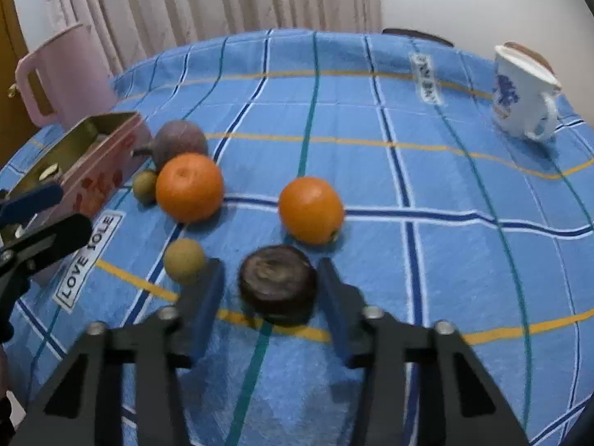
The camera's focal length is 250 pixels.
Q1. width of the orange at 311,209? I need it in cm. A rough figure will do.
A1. Approx. 4 centimetres

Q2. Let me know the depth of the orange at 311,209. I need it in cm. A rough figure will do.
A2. Approx. 13 centimetres

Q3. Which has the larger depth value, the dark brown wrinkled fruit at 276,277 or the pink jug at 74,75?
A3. The pink jug

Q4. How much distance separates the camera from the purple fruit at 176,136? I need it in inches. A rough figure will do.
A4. Approx. 7 inches

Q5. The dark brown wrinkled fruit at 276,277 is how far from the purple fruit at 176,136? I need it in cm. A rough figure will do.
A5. Approx. 13 centimetres

